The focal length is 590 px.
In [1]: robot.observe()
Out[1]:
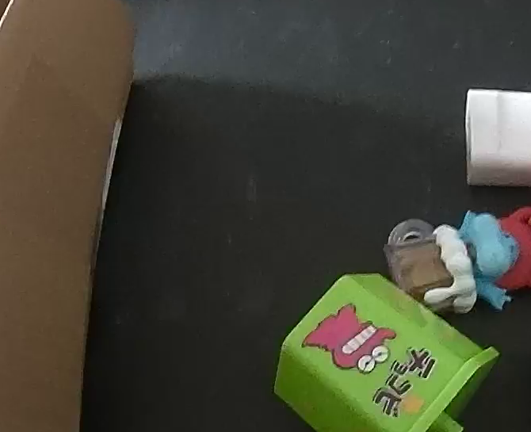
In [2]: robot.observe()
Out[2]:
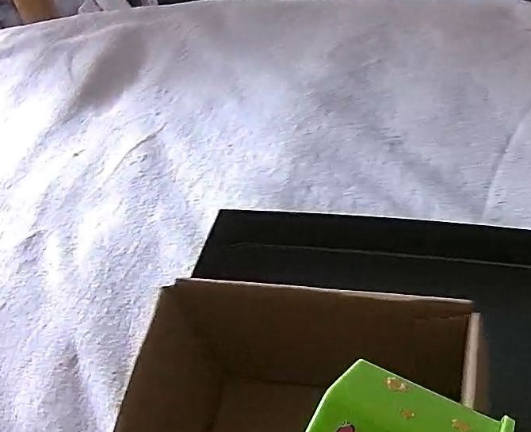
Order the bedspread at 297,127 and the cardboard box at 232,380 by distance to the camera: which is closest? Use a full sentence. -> Of the bedspread at 297,127 and the cardboard box at 232,380, the camera is closer to the cardboard box.
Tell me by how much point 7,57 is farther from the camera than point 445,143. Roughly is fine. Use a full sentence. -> Behind point 445,143, at a greater camera distance, sits point 7,57, by 305 mm.
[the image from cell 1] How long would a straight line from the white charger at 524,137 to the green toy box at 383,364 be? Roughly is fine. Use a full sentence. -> The estimated distance from the green toy box at 383,364 to the white charger at 524,137 is 108 mm.
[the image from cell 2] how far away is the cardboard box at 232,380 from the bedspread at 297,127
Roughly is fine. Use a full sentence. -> The distance separating the bedspread at 297,127 and the cardboard box at 232,380 is roughly 245 mm.
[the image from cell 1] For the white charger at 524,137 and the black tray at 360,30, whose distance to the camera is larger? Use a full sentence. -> Of the white charger at 524,137 and the black tray at 360,30, the more distant from the viewpoint is the black tray.
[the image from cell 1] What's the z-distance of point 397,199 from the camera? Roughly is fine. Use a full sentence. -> Seen from the camera, point 397,199 lies at a depth of 215 mm.
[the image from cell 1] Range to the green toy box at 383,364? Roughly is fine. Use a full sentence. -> The z-distance from the camera to the green toy box at 383,364 is 138 mm.
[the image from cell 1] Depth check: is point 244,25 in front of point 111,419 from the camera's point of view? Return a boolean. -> false
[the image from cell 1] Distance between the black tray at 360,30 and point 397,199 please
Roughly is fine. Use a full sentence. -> The distance of the black tray at 360,30 from point 397,199 is about 92 mm.
